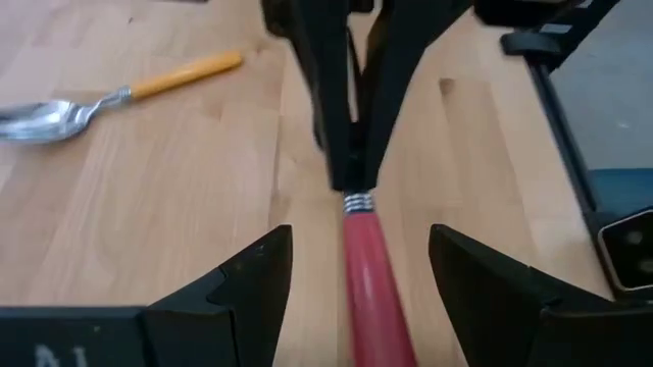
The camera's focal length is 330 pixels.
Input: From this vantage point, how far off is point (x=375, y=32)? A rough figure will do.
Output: 12 cm
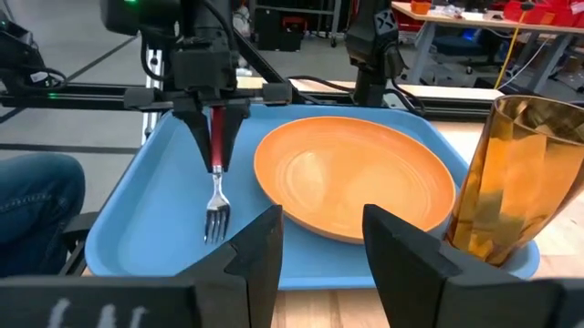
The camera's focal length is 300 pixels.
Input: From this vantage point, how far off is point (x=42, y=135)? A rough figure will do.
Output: 181 cm
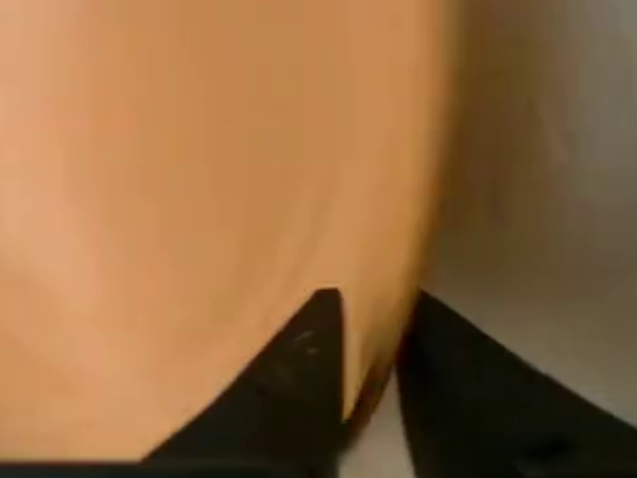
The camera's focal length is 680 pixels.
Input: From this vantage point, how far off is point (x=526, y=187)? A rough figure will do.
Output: 11 cm
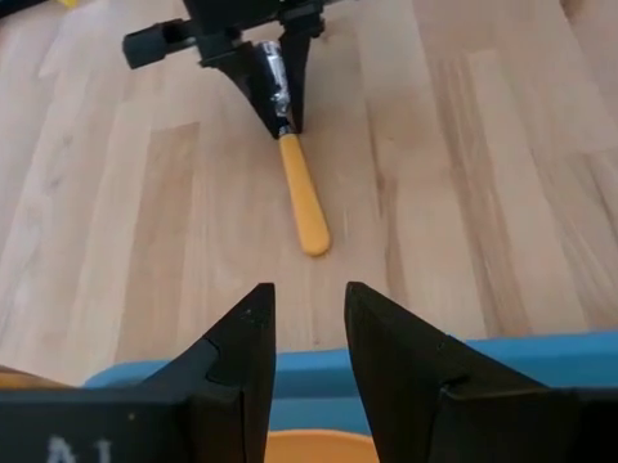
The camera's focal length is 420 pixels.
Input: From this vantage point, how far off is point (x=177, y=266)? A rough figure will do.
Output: 30 cm
